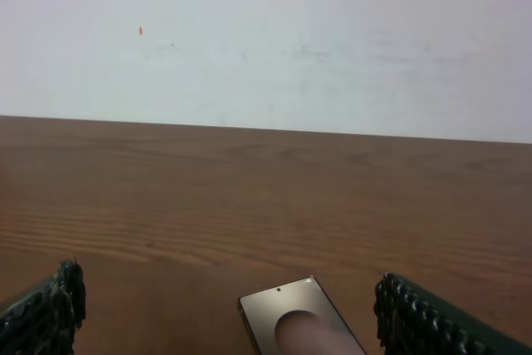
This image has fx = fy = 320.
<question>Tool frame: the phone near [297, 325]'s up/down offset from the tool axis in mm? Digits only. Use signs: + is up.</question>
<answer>-146</answer>
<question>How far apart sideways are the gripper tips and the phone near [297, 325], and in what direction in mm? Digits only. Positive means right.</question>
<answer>+49</answer>
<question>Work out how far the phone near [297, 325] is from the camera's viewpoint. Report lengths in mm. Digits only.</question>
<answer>255</answer>
